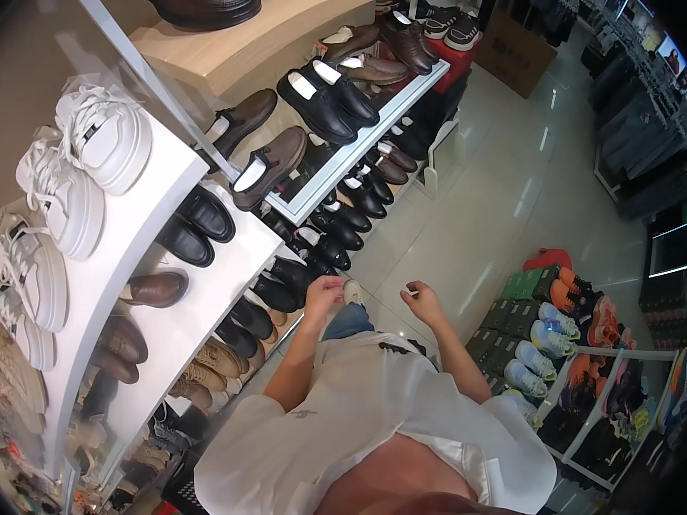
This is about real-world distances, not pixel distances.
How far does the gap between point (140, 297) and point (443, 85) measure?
1.281 meters

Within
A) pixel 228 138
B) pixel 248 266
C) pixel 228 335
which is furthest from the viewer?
pixel 228 335

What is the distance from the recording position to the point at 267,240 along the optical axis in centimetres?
63.0

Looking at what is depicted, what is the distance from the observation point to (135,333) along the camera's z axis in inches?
22.42

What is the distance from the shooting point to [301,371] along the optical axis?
0.455 metres

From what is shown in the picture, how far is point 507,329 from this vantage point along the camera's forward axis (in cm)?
110.5

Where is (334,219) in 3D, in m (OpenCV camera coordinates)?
(-0.039, -0.167, 1.147)

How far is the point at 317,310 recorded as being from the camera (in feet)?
1.696

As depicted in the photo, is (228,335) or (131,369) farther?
(228,335)

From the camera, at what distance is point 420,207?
1561 millimetres

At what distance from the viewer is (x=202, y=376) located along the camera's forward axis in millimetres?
839

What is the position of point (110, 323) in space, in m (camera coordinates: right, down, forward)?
(-0.670, 0.196, 0.526)

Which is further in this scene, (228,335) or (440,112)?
(440,112)

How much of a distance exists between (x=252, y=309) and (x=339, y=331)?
40.4 cm

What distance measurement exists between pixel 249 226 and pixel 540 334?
120.5cm

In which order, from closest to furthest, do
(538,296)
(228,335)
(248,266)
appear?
(248,266), (228,335), (538,296)

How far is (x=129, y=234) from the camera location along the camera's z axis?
22.6 cm

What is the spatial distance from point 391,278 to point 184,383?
119.4cm

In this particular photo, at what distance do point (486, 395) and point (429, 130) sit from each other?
124.8 cm

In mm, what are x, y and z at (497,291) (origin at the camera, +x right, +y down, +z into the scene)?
(928, 203, 1387)

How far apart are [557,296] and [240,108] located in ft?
4.593

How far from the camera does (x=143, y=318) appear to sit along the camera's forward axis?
23.62 inches
